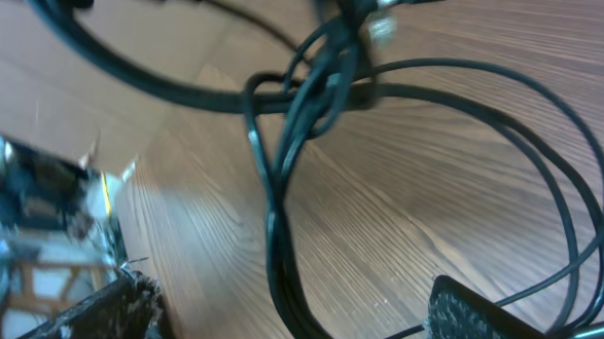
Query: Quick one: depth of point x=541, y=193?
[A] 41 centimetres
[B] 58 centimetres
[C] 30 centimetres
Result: C
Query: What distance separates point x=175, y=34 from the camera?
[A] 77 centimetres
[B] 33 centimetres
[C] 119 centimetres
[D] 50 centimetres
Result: A
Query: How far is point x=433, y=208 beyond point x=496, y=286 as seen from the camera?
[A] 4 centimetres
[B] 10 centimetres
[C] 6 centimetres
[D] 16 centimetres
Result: C
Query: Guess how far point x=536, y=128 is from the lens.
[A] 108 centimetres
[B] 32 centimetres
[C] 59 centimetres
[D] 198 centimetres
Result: B
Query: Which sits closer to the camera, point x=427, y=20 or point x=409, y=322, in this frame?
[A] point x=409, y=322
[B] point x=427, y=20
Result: A
